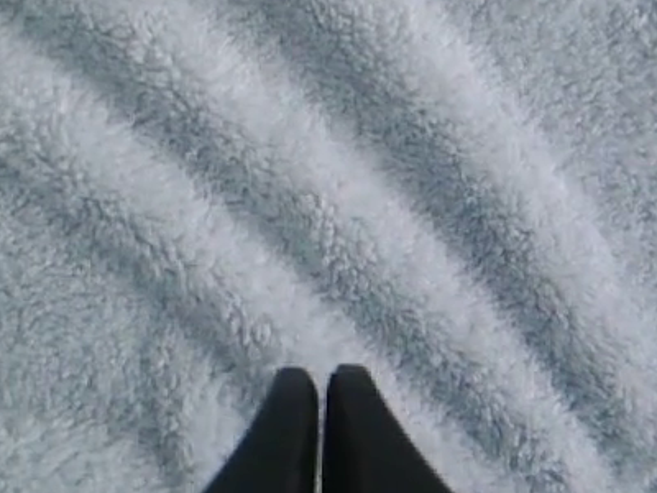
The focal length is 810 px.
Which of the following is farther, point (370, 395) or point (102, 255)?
point (102, 255)

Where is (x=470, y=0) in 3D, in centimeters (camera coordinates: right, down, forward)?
(3.5, -6.1, 20.0)

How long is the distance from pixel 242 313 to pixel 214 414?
0.027 metres

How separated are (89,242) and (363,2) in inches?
3.55

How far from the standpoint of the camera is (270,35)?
0.199m

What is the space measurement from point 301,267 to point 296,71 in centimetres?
4.9

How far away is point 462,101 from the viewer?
0.201 m

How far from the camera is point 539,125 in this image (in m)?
0.202

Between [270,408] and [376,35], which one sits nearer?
[270,408]

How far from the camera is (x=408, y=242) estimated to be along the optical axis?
201mm

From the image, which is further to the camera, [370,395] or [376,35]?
[376,35]

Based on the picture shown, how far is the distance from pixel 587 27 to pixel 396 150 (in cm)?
5.7

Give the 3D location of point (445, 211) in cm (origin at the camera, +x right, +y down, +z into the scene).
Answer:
(2.9, -0.9, 20.3)

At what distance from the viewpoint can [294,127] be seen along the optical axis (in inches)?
7.86

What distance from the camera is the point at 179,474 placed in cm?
20.4

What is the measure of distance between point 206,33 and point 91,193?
0.159 ft

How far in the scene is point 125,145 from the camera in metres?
0.199

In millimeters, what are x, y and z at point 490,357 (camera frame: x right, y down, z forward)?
(40, 27, 202)

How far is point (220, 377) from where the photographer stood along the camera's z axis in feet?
0.665

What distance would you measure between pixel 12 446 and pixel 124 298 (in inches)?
1.78

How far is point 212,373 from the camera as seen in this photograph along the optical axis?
7.98 inches
